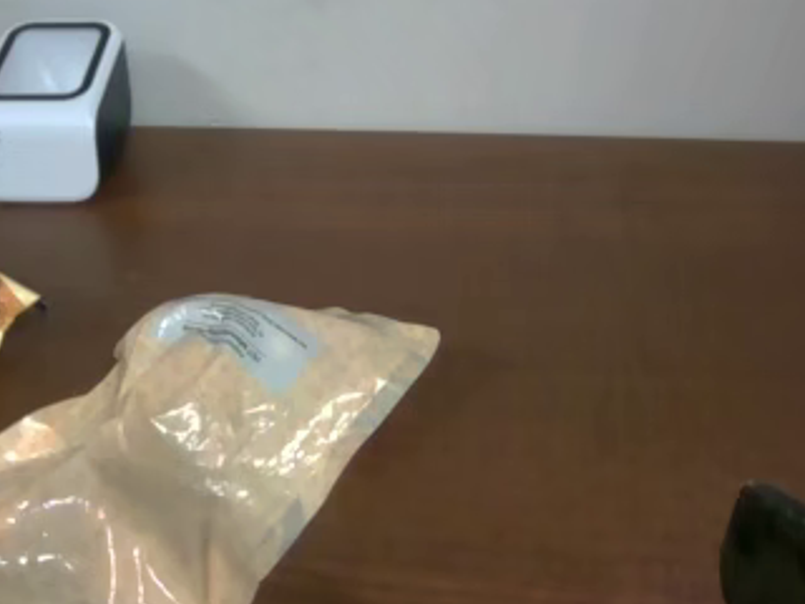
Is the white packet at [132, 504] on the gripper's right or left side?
Left
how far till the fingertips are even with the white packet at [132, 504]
14.8 centimetres
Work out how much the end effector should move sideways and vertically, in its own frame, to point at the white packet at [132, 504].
Left by 7.1 centimetres / down by 13.8 centimetres
